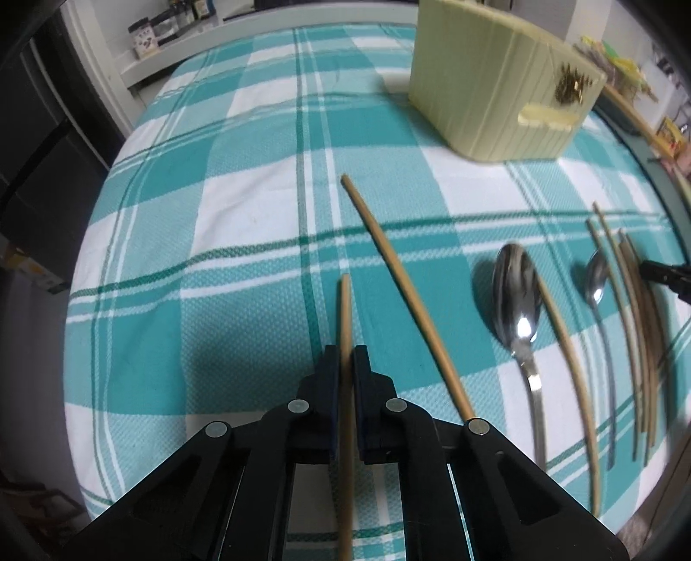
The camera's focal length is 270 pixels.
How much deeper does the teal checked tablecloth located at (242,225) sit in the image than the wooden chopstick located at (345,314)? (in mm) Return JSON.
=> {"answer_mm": 25}
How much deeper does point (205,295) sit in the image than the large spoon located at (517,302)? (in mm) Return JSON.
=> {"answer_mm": 25}
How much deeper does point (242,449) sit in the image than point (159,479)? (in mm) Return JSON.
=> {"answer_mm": 23}
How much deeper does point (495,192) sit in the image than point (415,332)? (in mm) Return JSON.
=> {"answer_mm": 36}
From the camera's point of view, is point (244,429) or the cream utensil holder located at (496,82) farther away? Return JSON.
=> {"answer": "cream utensil holder located at (496,82)"}
